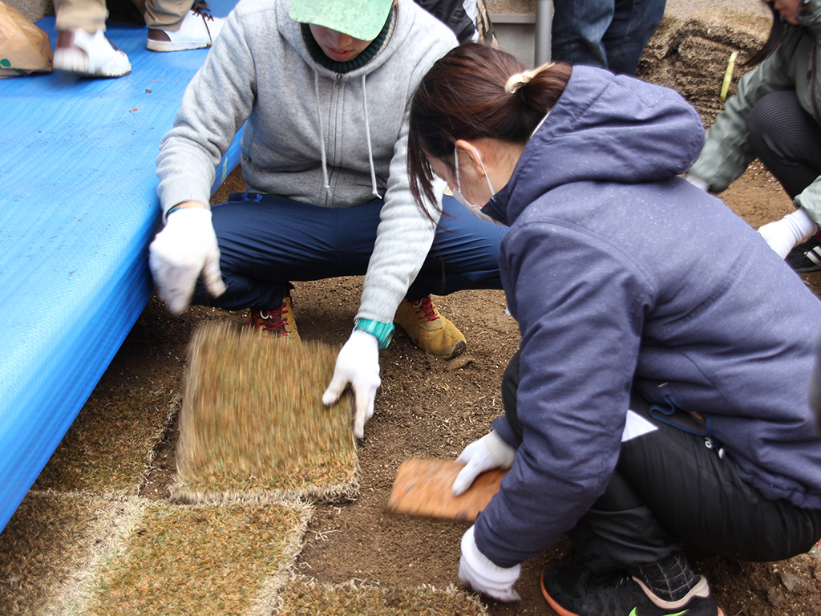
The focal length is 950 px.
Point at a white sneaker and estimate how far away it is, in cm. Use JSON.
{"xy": [90, 54], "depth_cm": 233.0}
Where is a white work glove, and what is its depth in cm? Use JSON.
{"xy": [357, 376], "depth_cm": 165.4}
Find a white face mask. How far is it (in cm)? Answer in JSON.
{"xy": [463, 198], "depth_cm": 148.1}
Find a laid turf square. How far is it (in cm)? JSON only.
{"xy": [262, 421], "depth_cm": 166.2}
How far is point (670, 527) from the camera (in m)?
1.39
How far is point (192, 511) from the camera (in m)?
1.61
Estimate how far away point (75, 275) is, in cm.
160.9
